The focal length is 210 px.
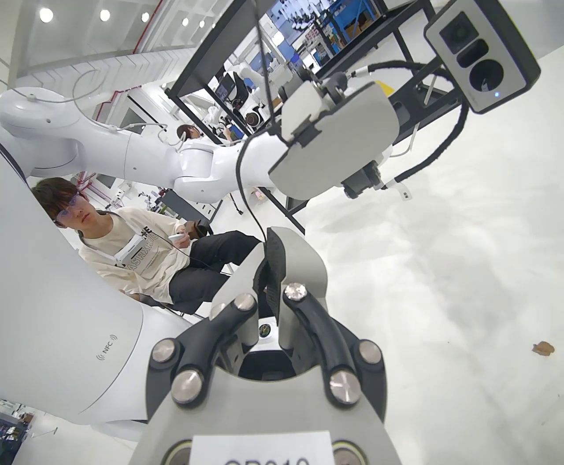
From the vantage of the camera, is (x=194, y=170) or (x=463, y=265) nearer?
(x=463, y=265)

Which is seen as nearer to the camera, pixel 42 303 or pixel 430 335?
pixel 430 335

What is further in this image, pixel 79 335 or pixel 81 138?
pixel 81 138

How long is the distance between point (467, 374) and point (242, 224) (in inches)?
80.31

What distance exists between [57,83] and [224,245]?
3.342 m

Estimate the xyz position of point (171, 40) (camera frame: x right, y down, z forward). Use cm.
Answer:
(-161.7, -324.2, 338.0)

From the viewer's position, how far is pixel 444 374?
0.585 ft

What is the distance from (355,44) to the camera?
2.329ft

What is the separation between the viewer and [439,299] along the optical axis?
0.709 ft

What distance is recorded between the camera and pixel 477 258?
21.2 cm

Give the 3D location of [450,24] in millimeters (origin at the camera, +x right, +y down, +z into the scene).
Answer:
(106, -120, 104)

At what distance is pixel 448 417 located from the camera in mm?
159

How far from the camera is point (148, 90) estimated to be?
3578 mm

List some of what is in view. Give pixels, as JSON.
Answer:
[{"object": "thin black zip tie", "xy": [240, 176]}]

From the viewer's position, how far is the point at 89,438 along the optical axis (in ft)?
5.152

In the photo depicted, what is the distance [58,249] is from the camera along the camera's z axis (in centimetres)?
29.2

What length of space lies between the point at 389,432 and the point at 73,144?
58.0 cm

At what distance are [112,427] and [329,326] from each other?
1.575 ft
